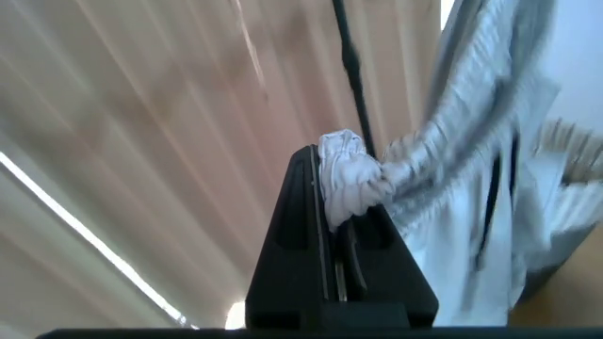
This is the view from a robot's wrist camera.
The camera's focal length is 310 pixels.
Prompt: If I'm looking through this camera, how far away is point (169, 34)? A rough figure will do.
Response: Estimated at 65cm.

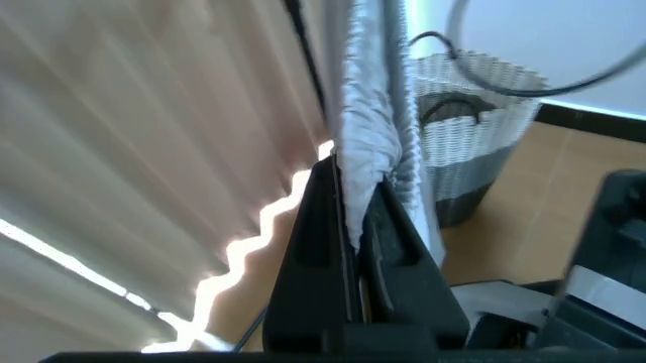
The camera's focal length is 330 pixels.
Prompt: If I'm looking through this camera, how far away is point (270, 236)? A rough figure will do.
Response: Estimated at 123cm.

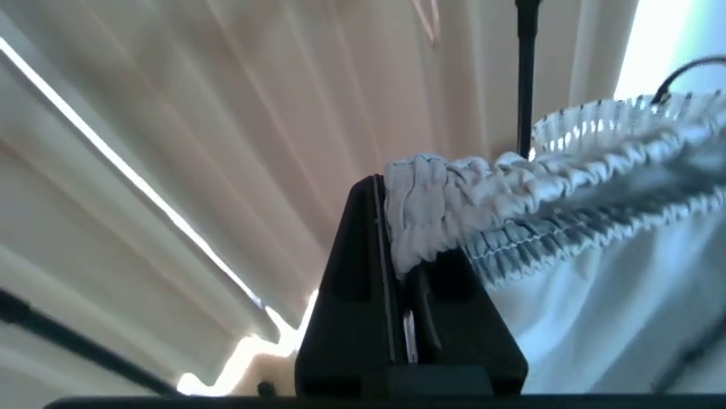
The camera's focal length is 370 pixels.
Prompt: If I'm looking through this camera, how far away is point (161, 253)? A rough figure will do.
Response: Estimated at 76cm.

